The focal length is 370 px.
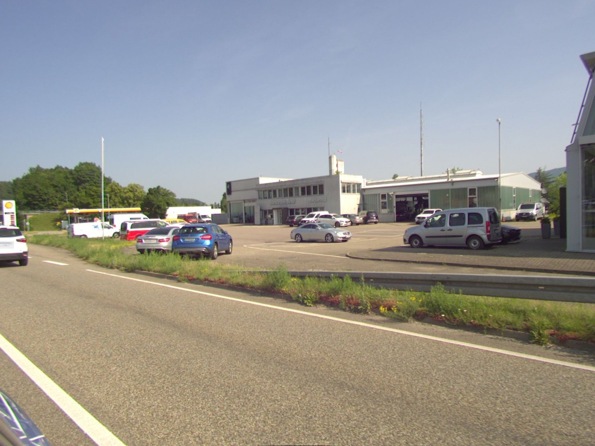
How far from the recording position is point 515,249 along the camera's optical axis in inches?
606

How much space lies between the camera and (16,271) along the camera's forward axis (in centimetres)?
1378

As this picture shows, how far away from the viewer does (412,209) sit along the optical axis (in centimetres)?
6861

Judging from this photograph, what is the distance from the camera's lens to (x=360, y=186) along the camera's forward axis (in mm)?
52703

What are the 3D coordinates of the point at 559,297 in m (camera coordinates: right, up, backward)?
(3.40, -0.94, -4.79)

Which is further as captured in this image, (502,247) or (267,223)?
(267,223)

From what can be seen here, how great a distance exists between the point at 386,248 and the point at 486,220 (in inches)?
219

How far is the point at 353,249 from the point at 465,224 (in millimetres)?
5793

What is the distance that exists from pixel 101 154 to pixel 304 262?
71.1ft

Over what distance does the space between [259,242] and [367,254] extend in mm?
15863

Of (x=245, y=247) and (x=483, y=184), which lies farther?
(x=483, y=184)

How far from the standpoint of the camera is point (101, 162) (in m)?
28.4

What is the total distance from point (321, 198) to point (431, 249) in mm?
34562

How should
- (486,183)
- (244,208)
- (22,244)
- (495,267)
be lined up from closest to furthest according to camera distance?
1. (495,267)
2. (22,244)
3. (486,183)
4. (244,208)

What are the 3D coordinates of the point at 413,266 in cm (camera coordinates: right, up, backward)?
(389, -143, -1242)

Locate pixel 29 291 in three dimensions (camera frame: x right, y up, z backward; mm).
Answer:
(-6504, -1633, -9090)

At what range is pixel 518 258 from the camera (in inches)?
497

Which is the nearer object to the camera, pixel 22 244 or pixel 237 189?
pixel 22 244

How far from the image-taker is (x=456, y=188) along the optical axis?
1707 inches

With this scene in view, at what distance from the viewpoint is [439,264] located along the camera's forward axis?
40.3 ft

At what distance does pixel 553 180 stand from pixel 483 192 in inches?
1705

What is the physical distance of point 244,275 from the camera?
357 inches

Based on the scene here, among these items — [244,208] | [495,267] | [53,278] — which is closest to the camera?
[495,267]
